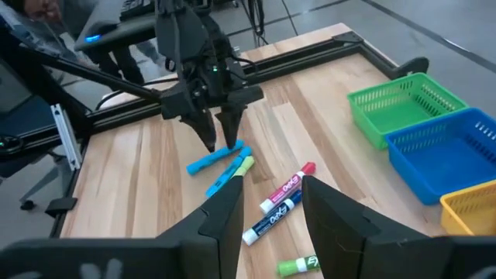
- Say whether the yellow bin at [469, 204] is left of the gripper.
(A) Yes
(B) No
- B
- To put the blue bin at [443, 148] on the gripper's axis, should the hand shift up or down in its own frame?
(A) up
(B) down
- B
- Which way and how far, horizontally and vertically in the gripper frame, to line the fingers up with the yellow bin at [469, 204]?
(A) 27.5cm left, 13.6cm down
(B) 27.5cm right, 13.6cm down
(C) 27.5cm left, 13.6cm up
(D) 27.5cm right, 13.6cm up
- B
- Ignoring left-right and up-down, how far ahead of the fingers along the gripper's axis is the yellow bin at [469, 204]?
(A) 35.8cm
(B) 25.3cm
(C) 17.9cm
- C
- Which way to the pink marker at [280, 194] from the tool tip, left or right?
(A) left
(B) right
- B
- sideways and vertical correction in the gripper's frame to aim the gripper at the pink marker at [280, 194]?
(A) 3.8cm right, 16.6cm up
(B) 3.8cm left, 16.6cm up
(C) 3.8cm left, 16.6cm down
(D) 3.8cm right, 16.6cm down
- D
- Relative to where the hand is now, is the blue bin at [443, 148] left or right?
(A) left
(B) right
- B
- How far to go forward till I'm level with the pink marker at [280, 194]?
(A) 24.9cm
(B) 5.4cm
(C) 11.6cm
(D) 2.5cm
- A
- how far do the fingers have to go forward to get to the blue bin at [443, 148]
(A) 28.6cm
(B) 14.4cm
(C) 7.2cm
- A
